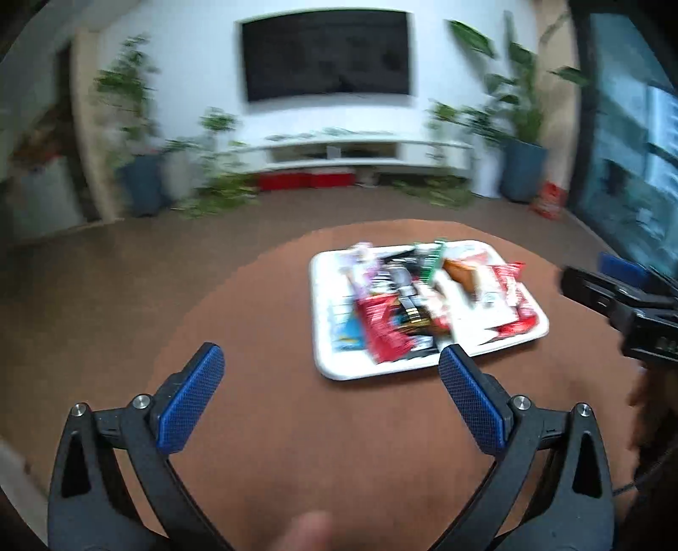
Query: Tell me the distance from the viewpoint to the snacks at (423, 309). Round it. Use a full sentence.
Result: The z-distance from the camera to the snacks at (423, 309) is 24 cm.
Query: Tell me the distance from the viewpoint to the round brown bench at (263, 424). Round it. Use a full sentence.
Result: The z-distance from the camera to the round brown bench at (263, 424) is 20 cm.
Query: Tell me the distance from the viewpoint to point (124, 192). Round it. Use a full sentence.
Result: The z-distance from the camera to point (124, 192) is 190 cm.
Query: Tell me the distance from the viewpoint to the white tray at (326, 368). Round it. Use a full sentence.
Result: The z-distance from the camera to the white tray at (326, 368) is 22 cm.
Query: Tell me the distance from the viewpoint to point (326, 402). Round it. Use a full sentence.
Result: The z-distance from the camera to point (326, 402) is 22 cm.
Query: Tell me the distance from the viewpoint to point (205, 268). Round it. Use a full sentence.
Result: The z-distance from the camera to point (205, 268) is 126 cm.
